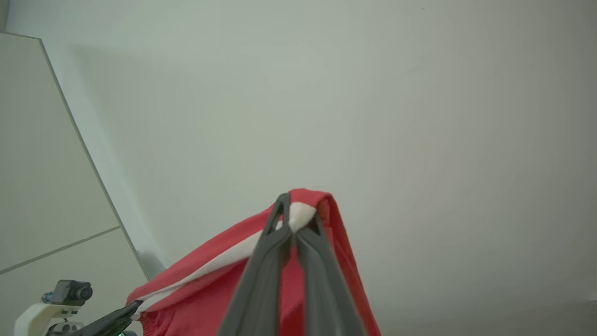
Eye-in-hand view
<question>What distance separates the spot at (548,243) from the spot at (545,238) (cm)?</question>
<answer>1.4</answer>
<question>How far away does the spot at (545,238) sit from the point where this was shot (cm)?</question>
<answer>45.3</answer>
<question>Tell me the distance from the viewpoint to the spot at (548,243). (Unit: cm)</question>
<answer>45.4</answer>
